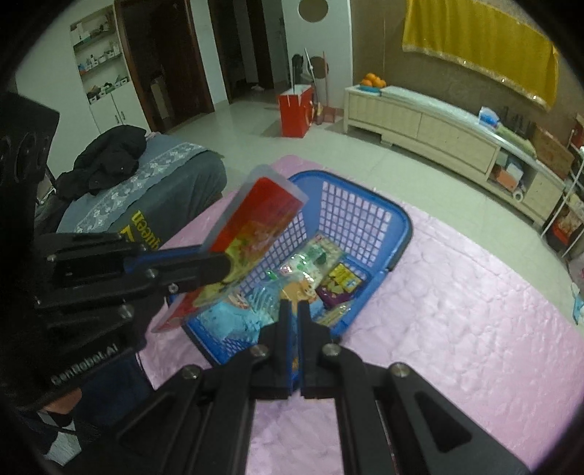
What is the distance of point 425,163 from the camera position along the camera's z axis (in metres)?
1.247

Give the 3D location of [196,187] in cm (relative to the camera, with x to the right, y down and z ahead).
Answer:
(-31.6, -19.6, 66.1)

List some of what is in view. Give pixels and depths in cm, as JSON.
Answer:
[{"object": "red snack bag", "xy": [255, 234], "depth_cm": 13.7}, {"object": "blue basket", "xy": [397, 234], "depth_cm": 24.8}]

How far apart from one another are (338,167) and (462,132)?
2.804 feet

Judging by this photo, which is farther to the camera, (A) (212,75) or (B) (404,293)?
(A) (212,75)

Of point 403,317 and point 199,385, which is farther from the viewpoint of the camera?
point 403,317

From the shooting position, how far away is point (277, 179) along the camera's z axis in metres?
0.117

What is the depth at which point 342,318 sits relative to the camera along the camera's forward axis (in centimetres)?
17.7

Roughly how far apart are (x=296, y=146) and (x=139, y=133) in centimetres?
104.6

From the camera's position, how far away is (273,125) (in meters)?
1.771

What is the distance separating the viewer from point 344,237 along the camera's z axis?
1.139 feet

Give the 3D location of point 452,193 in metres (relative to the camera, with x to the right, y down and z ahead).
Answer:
(0.959, -0.331, 1.063)

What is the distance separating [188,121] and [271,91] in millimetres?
1263

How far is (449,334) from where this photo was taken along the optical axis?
0.850 ft

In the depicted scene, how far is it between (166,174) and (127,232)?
229 mm

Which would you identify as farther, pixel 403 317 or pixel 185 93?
pixel 185 93

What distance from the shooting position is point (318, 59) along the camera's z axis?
141.5 centimetres

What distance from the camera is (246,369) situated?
2.65 inches
